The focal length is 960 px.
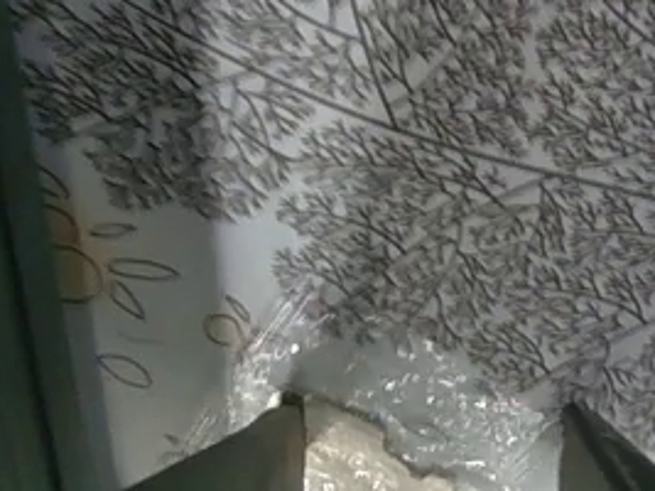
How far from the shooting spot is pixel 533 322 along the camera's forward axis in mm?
140

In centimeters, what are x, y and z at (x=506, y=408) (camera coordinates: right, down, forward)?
(2.8, 2.6, 14.8)

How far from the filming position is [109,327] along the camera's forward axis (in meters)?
0.151

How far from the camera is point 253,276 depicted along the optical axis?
14.4 centimetres

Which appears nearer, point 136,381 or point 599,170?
point 599,170

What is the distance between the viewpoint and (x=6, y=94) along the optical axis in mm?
120

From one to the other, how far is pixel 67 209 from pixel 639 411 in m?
0.091

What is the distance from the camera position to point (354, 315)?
14.4 centimetres

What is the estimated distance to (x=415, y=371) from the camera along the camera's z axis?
5.78 inches

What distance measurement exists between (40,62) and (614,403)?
0.096 metres

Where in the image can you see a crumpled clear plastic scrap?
(401, 438)

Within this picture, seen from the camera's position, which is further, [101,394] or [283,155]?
[101,394]

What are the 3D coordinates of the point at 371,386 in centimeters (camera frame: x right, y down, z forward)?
(0.7, 2.2, 14.9)

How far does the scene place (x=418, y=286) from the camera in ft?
0.461

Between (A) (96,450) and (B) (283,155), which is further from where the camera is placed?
(A) (96,450)

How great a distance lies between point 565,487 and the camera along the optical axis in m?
0.137

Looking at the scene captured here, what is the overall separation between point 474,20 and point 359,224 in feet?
0.107

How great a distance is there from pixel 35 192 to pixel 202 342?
0.036 m
